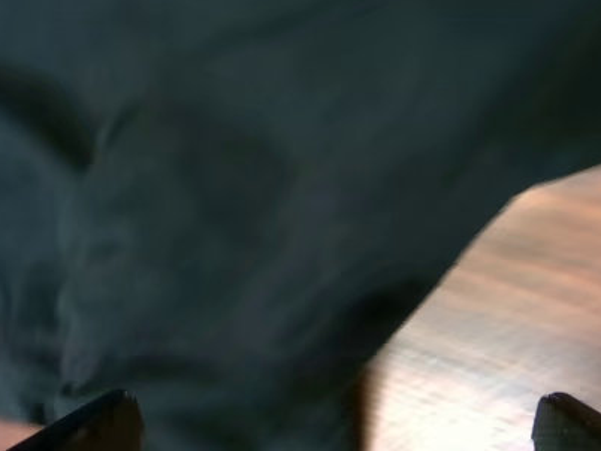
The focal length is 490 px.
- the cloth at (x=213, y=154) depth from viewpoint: 8.1 inches.
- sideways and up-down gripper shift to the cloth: Left 2.1 inches and up 0.7 inches.
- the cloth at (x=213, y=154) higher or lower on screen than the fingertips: Higher.
